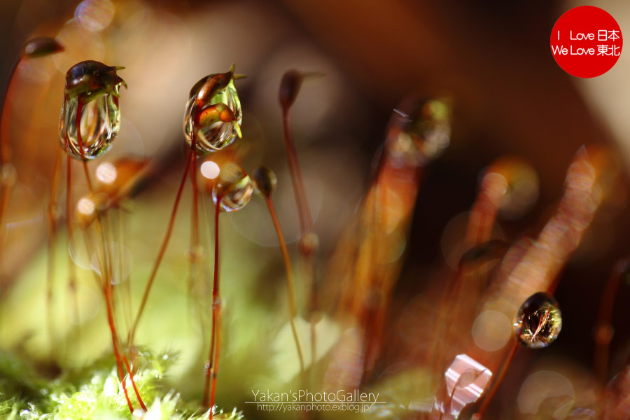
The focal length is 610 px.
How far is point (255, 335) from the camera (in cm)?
2.8
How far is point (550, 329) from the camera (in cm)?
1.9
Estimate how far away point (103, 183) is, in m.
0.024
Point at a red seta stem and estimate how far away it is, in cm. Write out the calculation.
Location: (106, 279)
Endpoints: (78, 103), (131, 411)
Size in pixels = √((131 - 78)² + (411 - 103)²) = 313 px
Physical size ≈ 1.1 cm
Distance from the camera = focal length · physical size / size in pixels = 610 · 1.1 / 313 = 2.1 cm
